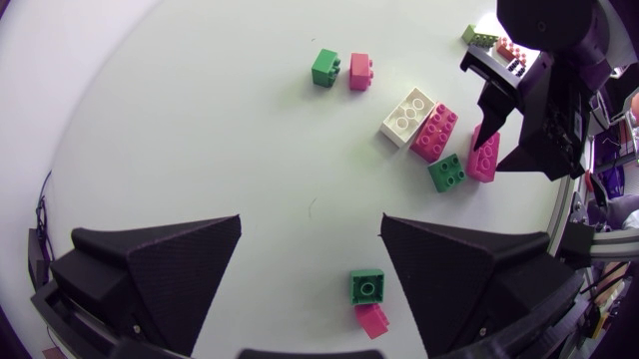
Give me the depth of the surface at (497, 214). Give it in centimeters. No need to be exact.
20 cm

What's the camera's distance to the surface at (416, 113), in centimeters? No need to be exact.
22 cm

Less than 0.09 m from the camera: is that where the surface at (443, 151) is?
no

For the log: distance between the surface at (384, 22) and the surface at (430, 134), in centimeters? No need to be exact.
18 cm

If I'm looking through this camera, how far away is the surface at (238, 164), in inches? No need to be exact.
10 in

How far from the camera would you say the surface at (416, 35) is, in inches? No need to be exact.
10 in

